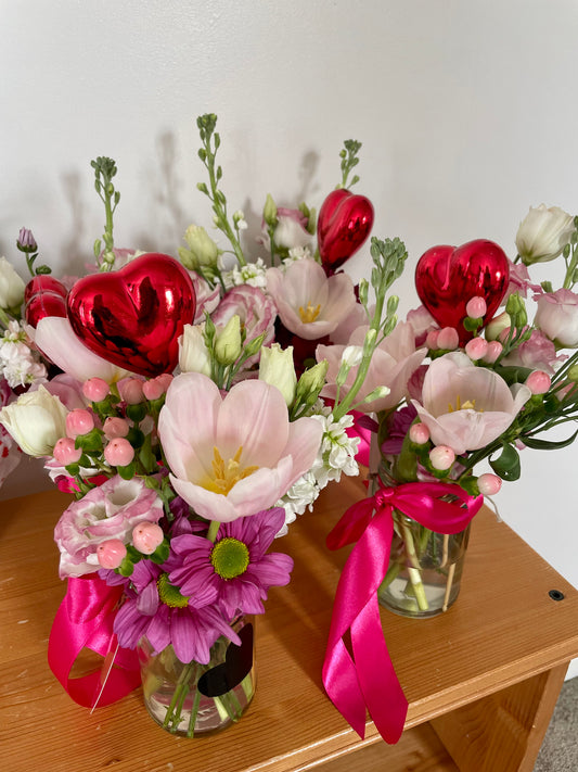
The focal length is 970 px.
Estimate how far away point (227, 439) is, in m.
0.467
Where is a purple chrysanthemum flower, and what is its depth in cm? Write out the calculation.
Pixel: (232, 564)
Edge pixels: (174, 584), (284, 521)
Apparent size = sqrt((284 - 174)^2 + (584 - 521)^2) = 127 px
Actual size ≈ 6.1 cm
Distance = focal length * actual size / apparent size = 970 * 6.1 / 127 = 46.6 cm
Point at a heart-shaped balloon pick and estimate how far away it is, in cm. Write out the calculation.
Pixel: (135, 313)
Edge pixels: (73, 329), (194, 298)
Apparent size = sqrt((194 - 73)^2 + (329 - 298)^2) = 125 px
Actual size ≈ 5.9 cm
Distance = focal length * actual size / apparent size = 970 * 5.9 / 125 = 45.8 cm
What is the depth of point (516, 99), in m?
0.743
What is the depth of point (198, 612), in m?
0.474
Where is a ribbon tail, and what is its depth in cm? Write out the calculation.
Pixel: (377, 673)
Edge pixels: (368, 600), (394, 743)
Apparent size = sqrt((394 - 368)^2 + (743 - 600)^2) = 145 px
Actual size ≈ 8.3 cm
Distance = focal length * actual size / apparent size = 970 * 8.3 / 145 = 55.5 cm
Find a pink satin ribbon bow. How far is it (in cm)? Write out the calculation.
Pixel: (362, 599)
Edge pixels: (349, 723), (410, 482)
Apparent size = sqrt((410 - 349)^2 + (723 - 482)^2) = 249 px
Actual size ≈ 14.4 cm
Distance = focal length * actual size / apparent size = 970 * 14.4 / 249 = 56.1 cm
